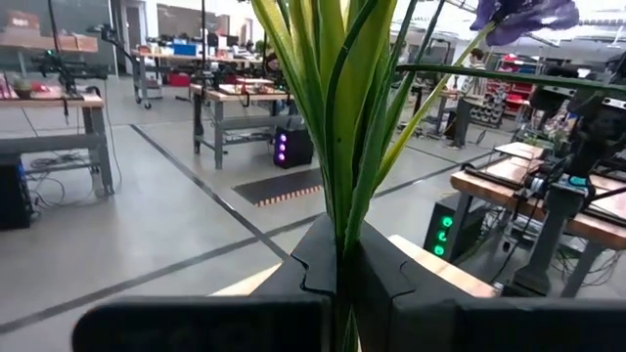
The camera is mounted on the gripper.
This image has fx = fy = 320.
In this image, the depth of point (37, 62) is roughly 2.52 m.
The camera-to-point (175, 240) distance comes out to 2.30 m.
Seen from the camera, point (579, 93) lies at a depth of 0.43 m.
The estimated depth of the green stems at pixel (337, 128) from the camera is 0.10 m.
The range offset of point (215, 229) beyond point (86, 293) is 0.73 m.
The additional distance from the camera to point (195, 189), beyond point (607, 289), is 0.86 m.
